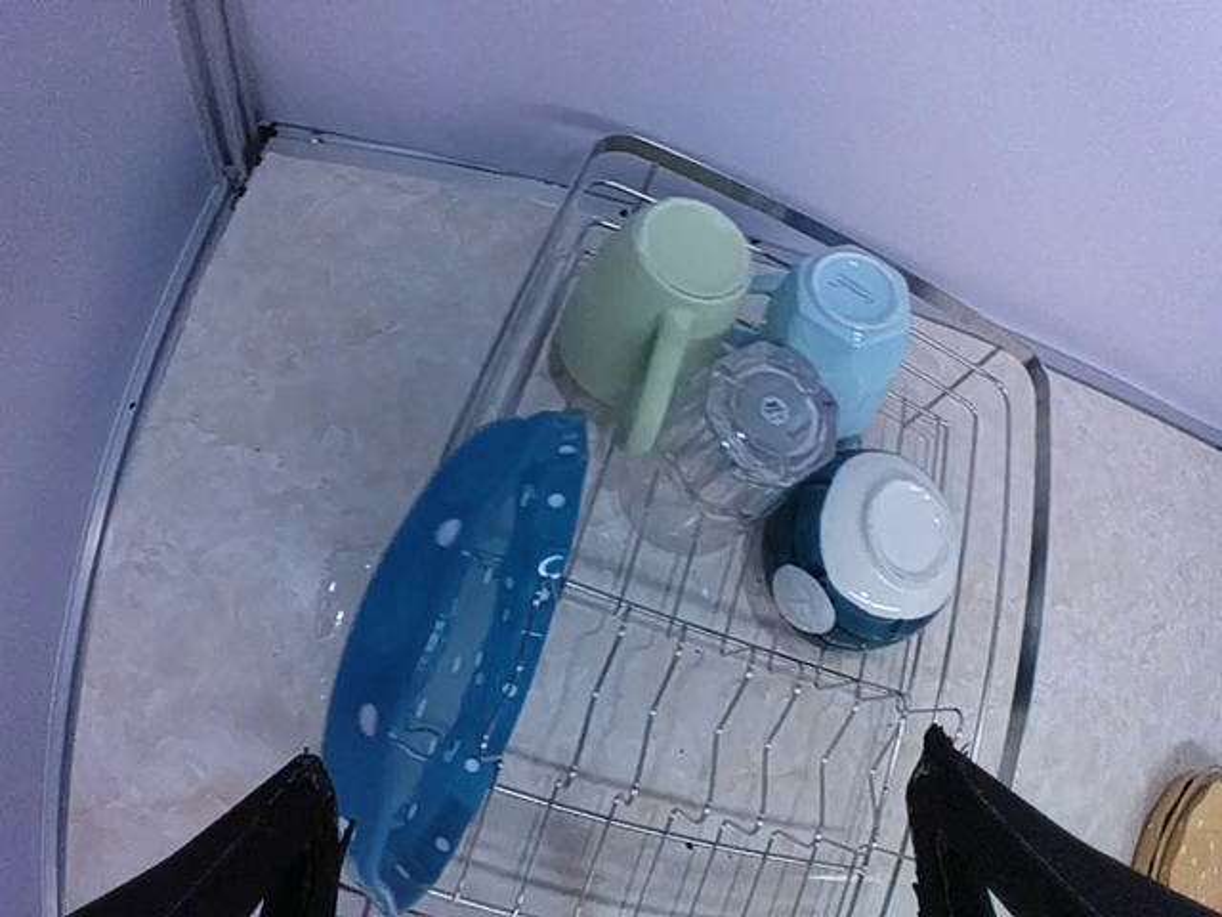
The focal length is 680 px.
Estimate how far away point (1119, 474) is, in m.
0.52
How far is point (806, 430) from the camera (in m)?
0.29
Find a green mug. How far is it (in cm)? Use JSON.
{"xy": [655, 300], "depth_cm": 28.6}
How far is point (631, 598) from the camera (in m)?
0.37
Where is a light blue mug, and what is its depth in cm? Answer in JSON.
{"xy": [842, 306], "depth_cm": 30.0}
